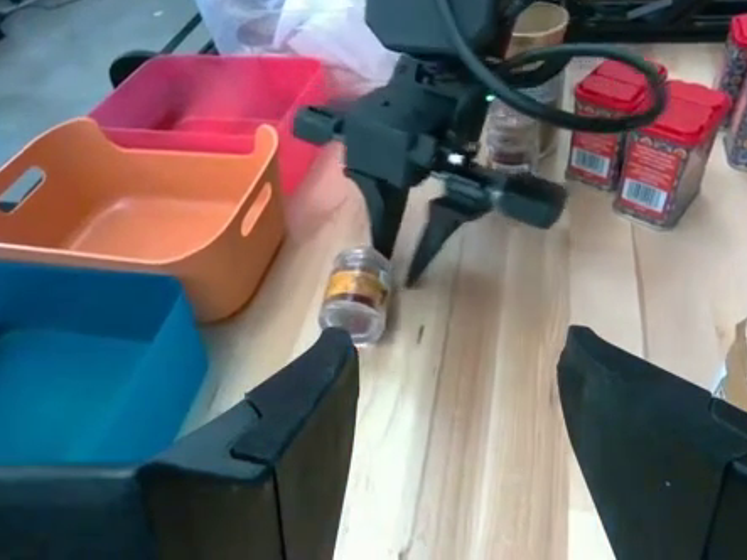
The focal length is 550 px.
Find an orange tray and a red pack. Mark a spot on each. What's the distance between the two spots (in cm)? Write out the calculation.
Orange tray: pixel (167, 213), depth ≈ 46.5 cm
Red pack: pixel (668, 147), depth ≈ 35.5 cm
Gap across the image ≈ 37.6 cm
Depth gap = 46.5 - 35.5 = 11.0 cm
Straight-line distance = √(gap across the image² + depth gap²) = √(37.6² + 11.0²) = 39.2 cm
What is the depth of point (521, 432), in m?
0.304
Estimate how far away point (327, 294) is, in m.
0.355
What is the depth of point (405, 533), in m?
0.274
